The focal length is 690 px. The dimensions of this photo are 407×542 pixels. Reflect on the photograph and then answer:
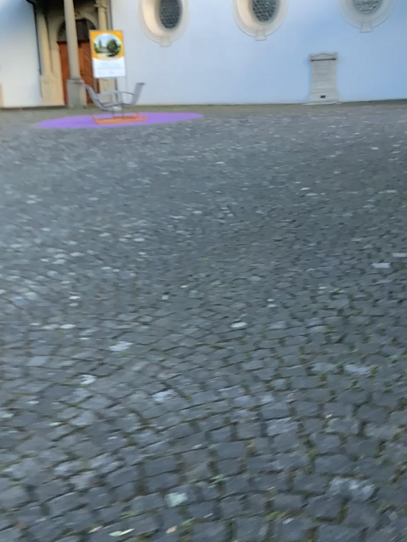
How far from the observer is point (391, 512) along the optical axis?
187 cm

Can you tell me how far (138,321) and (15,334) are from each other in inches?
22.9

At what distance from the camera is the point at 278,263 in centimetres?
426

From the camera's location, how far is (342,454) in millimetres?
2165

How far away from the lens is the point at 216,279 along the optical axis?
13.2 ft

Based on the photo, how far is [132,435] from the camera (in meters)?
2.38

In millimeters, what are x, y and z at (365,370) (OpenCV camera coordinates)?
(638, 391, 2726)

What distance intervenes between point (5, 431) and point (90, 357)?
0.64m

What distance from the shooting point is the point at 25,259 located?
4729 millimetres

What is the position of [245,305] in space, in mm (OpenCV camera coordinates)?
(216, 177, 3556)

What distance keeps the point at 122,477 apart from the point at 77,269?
2433 millimetres

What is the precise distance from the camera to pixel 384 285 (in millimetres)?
3680

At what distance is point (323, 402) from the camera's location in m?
2.49

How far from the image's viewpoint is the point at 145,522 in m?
1.91

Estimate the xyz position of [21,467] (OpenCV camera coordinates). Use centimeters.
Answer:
(-57, 62, 223)

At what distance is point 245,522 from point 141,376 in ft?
3.41
